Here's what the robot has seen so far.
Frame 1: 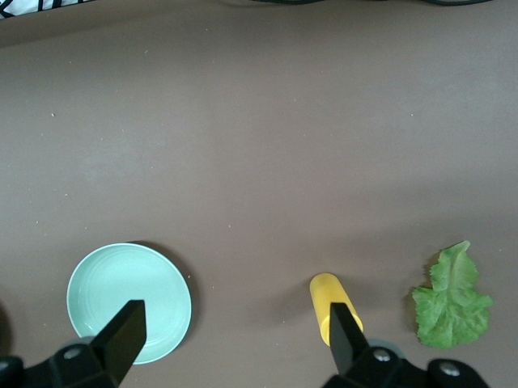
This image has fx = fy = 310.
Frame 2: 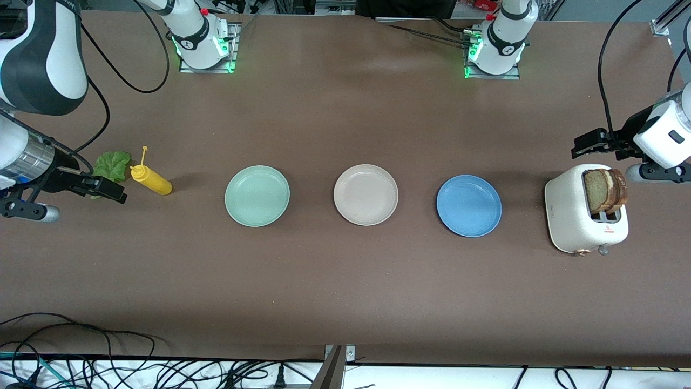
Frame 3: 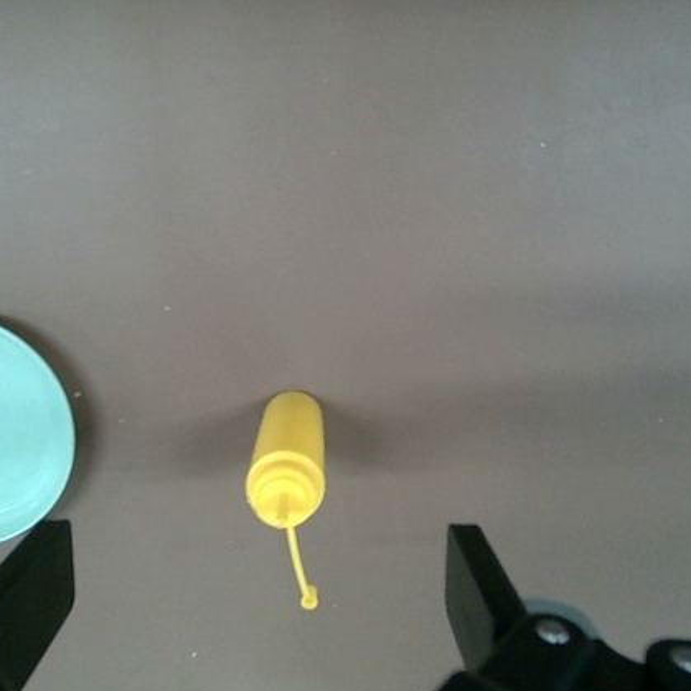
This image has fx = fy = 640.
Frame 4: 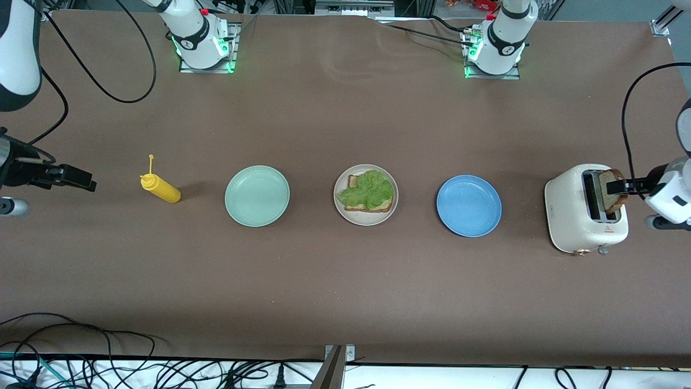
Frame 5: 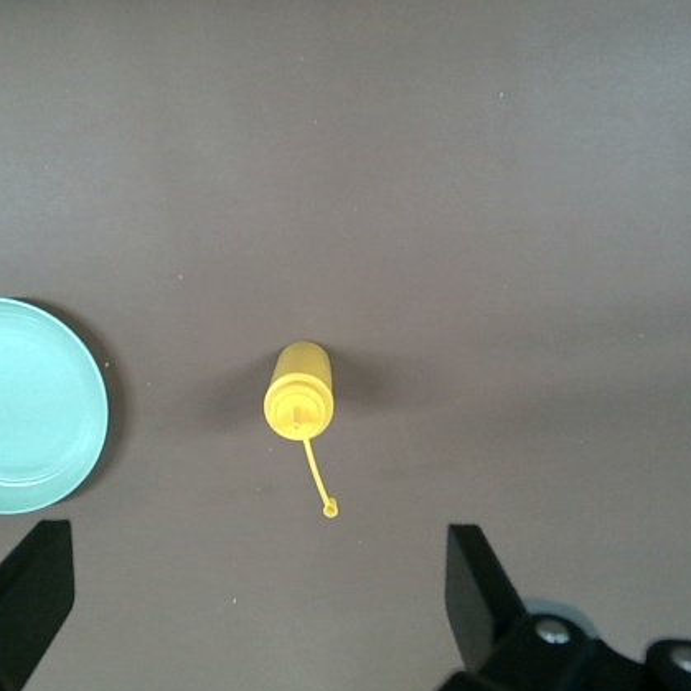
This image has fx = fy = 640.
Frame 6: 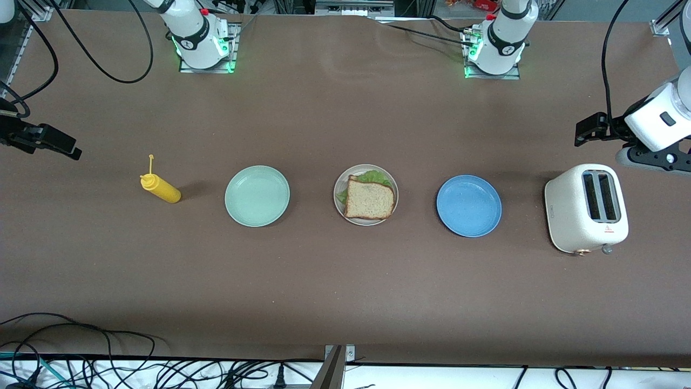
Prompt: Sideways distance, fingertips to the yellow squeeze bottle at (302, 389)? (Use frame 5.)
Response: Right 10 millimetres.

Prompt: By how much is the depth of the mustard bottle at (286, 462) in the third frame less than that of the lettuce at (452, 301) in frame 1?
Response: 84 millimetres.

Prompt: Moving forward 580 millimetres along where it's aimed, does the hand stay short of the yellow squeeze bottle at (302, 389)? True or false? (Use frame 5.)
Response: False.

